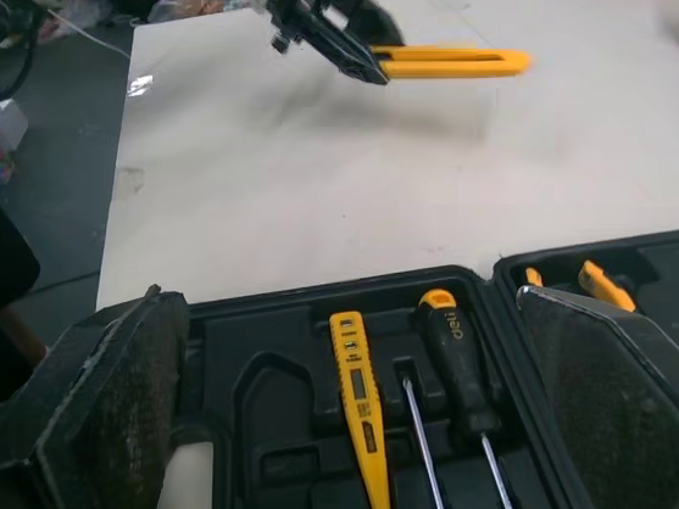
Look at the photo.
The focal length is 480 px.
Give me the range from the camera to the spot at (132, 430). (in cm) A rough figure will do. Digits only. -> 7
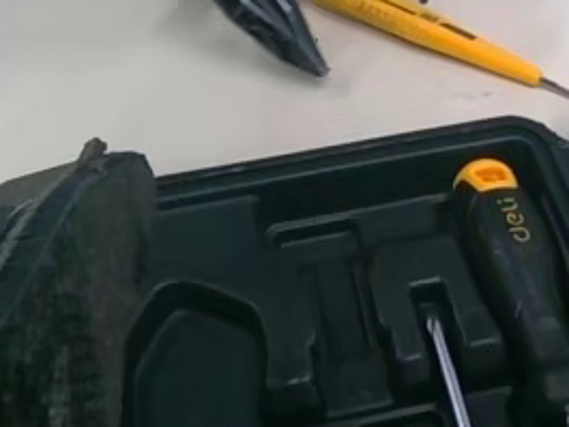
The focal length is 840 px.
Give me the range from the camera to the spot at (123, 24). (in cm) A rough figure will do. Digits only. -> 34
